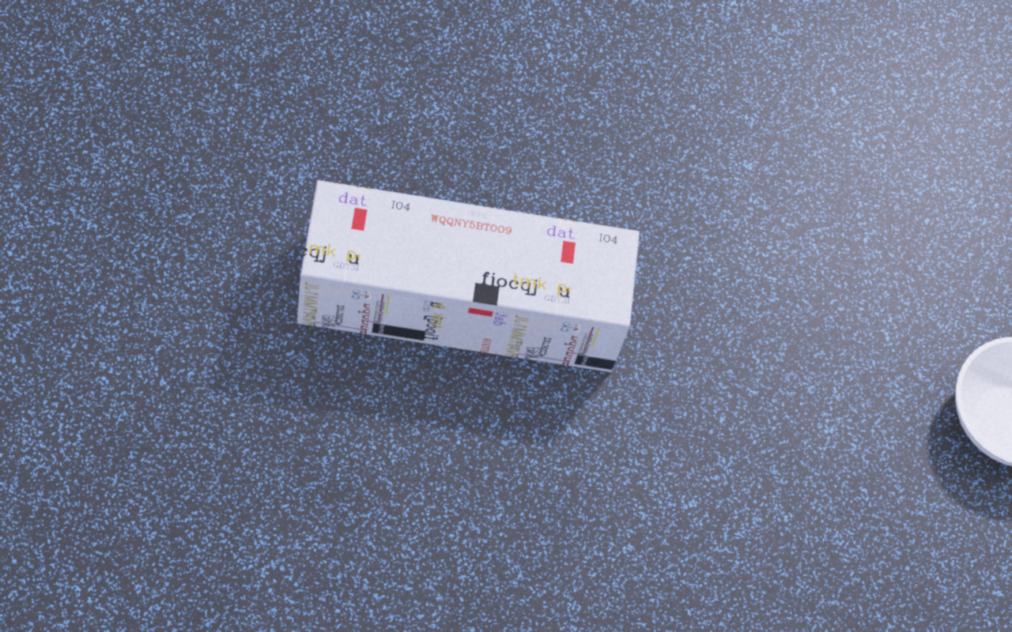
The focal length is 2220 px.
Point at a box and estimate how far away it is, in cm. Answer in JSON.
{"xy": [467, 276], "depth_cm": 133.8}
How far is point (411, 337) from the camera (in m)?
1.389
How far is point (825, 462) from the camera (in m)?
1.392
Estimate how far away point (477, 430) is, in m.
1.374
